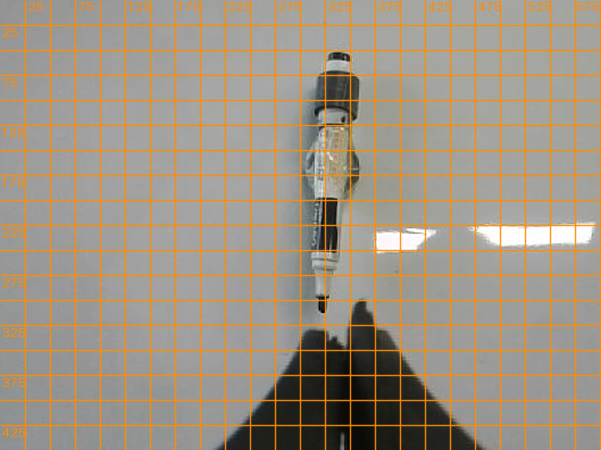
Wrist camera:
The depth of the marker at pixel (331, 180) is 0.343 meters.
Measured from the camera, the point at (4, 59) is 0.390 meters away.
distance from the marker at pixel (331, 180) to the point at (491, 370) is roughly 0.133 meters
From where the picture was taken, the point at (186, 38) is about 0.384 meters away.
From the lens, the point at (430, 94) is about 0.369 meters away.
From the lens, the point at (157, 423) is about 0.357 meters away.
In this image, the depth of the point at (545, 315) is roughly 0.348 meters.
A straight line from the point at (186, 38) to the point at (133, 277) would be 0.139 meters long.
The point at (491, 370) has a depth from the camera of 0.347 meters.
